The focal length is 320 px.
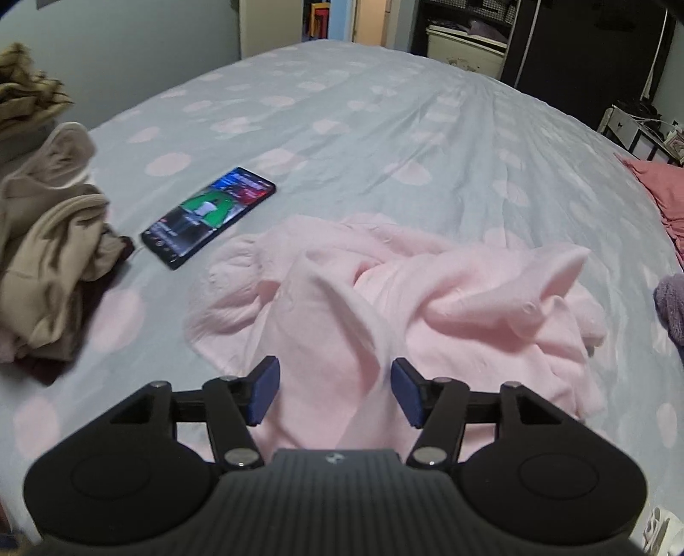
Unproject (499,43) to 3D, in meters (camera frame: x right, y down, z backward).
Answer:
(1.114, -1.693, -1.508)

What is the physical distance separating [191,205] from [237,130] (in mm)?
233

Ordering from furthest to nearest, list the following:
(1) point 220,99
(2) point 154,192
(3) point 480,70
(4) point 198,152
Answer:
(3) point 480,70 > (1) point 220,99 > (4) point 198,152 > (2) point 154,192

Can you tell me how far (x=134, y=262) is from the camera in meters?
0.304

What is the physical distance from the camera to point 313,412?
0.578ft

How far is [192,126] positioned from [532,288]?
0.604m

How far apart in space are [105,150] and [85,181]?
1.065 ft

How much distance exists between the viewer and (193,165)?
41.9 centimetres

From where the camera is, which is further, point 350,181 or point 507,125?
point 507,125

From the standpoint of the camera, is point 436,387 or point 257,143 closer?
point 436,387

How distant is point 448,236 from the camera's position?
0.371m

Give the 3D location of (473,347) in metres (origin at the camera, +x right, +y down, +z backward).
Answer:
(0.093, 0.040, -0.203)

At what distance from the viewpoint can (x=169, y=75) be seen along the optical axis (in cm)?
128.4

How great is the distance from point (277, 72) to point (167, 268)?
0.744 meters

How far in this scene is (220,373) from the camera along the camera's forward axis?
0.244 meters

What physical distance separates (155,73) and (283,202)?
1.588 metres

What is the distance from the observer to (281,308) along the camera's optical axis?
0.621 ft

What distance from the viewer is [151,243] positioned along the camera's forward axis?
0.312 m

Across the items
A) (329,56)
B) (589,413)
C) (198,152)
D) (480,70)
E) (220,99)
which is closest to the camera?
(589,413)

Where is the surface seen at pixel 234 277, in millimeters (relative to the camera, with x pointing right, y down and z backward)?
(-83, -9, -247)

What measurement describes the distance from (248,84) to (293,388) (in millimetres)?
790

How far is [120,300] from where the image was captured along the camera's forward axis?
0.902 ft

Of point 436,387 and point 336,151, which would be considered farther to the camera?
point 336,151
